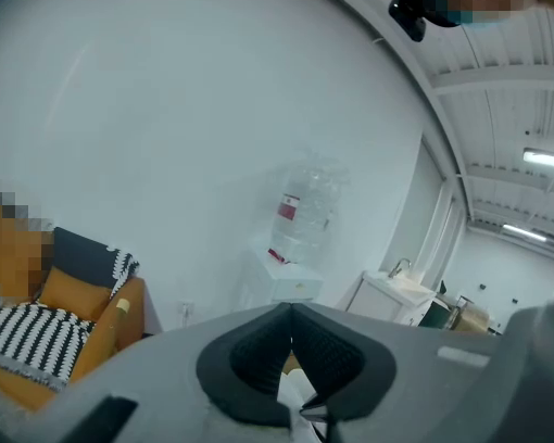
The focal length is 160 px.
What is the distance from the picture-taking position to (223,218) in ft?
2.642

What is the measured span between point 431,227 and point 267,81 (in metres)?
3.352

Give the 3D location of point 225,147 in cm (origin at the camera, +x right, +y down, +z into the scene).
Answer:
(-24.6, -35.0, 72.8)

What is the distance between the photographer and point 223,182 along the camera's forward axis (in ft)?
2.509

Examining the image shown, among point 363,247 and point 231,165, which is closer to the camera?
point 231,165

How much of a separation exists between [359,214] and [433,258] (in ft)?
10.118

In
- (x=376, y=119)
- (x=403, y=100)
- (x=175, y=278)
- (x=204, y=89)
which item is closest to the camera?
(x=204, y=89)

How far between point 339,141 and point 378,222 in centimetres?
77.1

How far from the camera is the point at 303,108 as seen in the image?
2.635 feet

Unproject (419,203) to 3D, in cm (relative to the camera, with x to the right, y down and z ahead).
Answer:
(202.8, -26.8, 185.4)

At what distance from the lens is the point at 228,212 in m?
0.806

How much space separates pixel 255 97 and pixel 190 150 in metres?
0.410

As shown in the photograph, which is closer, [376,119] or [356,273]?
[376,119]

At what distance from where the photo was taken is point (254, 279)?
0.760m

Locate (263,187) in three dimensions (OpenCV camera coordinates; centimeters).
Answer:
(-7.1, -17.7, 83.8)

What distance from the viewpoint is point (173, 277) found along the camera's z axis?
2.556 ft

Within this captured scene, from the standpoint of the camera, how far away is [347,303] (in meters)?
1.353

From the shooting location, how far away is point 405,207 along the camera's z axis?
5.513 ft

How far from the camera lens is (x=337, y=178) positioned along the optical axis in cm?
70.3

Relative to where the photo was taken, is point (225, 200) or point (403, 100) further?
point (403, 100)

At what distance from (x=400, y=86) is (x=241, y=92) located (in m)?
1.506

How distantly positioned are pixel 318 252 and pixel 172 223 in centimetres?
87.5

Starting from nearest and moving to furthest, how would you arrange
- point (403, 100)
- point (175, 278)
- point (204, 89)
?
point (204, 89), point (175, 278), point (403, 100)
